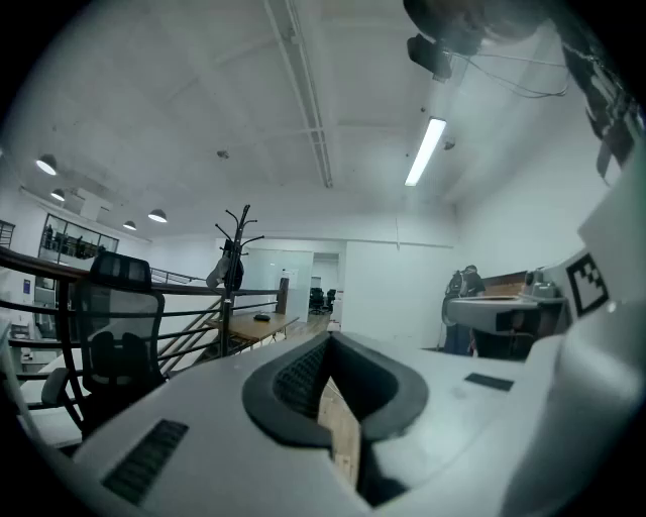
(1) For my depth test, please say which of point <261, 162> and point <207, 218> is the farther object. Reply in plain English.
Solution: Point <207, 218> lies farther out.
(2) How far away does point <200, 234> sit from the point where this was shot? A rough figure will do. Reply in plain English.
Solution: The camera is 3.7 meters from point <200, 234>.
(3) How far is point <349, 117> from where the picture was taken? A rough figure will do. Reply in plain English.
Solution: About 1.7 meters.
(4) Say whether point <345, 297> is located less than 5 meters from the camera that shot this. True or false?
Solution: True
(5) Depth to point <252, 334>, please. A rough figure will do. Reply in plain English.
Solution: Close to 1.0 meters.
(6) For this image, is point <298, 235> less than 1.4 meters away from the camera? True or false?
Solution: False
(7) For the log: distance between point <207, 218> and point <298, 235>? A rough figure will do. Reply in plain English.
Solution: Around 2.9 meters.
